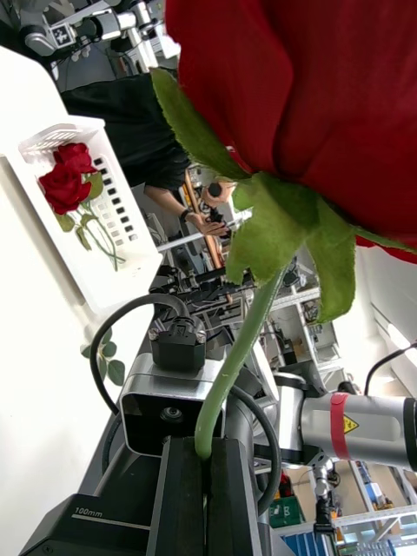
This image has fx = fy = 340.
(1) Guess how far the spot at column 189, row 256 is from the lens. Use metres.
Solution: It's 4.263 m away.
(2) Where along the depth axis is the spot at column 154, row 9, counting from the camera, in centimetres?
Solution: 172.2 cm or so.
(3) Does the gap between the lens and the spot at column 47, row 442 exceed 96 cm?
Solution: no
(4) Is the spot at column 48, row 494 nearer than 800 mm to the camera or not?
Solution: yes
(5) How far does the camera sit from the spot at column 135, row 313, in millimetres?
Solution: 915 mm.
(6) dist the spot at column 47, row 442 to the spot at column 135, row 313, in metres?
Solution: Around 0.455 m.
